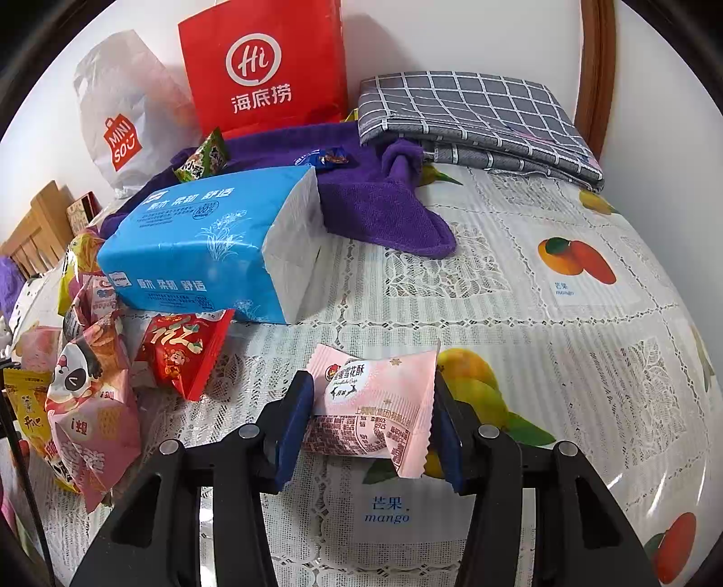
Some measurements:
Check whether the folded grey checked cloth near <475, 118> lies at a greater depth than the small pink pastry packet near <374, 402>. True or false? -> true
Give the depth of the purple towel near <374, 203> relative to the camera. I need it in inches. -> Maybe 6.9 inches.
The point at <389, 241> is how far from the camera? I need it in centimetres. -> Its depth is about 18.5 centimetres.
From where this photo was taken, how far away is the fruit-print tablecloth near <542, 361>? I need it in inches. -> I'd estimate 4.9 inches.
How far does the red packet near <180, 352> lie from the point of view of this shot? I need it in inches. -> Somewhere near 4.4 inches.
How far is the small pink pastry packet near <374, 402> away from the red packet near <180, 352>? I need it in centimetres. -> Around 9.7 centimetres, point to point.
